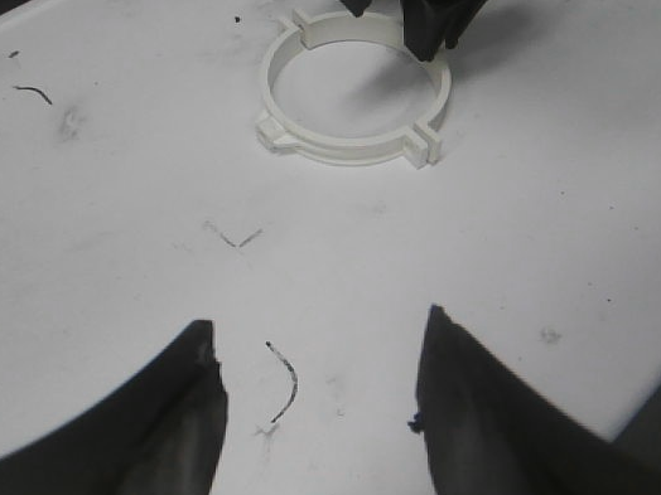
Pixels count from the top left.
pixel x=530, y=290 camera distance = 0.344 m.
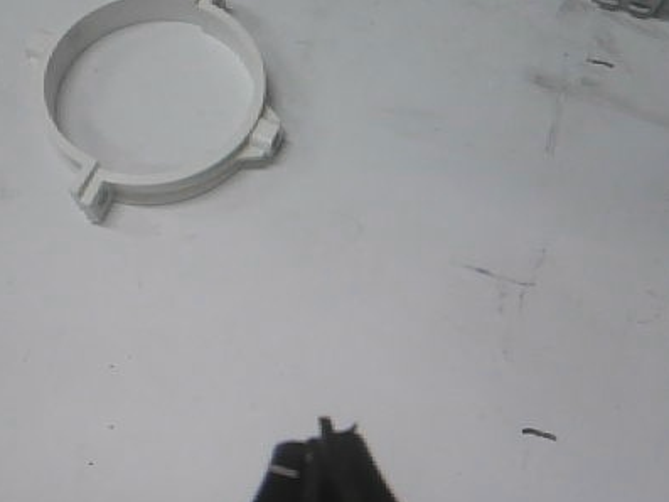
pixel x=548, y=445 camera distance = 0.376 m.
